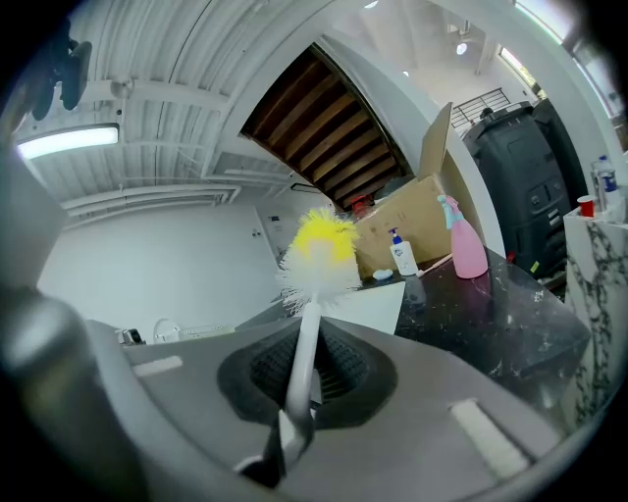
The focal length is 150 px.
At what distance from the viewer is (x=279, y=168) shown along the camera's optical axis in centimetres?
256.6

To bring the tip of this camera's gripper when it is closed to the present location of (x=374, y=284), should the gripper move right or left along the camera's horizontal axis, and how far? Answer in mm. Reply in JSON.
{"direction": "right", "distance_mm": 241}

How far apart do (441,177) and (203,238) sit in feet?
8.897

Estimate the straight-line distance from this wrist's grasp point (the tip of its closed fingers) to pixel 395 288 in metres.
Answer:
0.416

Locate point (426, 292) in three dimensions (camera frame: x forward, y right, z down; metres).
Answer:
(0.304, 0.274, 0.115)

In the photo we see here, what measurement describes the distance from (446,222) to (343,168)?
2.205 metres

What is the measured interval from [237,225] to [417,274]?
2755 millimetres

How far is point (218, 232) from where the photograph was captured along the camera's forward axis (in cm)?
220.9

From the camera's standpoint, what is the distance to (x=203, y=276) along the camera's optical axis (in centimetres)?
180.6

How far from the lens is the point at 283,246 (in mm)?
3032

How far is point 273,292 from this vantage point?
246.0cm

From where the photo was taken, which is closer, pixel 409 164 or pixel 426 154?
pixel 426 154

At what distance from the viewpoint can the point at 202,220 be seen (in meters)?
2.084

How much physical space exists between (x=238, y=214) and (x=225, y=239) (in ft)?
2.025

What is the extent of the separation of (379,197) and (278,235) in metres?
2.225

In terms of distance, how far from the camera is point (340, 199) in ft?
8.595

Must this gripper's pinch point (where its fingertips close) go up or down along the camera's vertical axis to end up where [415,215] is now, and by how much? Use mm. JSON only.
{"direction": "up", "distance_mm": 162}

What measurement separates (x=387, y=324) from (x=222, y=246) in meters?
2.516

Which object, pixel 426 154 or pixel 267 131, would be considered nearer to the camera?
pixel 426 154

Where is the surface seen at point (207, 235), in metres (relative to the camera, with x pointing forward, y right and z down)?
(2.060, -1.711, -0.162)

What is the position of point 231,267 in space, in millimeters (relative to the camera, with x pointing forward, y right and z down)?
(2149, -1323, 338)

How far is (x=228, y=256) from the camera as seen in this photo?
2.178 metres

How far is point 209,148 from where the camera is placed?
4.437 ft

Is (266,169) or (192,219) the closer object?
(192,219)

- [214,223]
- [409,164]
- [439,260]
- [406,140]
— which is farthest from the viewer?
[214,223]

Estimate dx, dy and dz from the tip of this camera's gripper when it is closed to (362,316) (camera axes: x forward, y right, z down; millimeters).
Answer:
(264, 138, 139)

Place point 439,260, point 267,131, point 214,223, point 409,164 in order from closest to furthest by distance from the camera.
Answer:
point 439,260, point 267,131, point 409,164, point 214,223
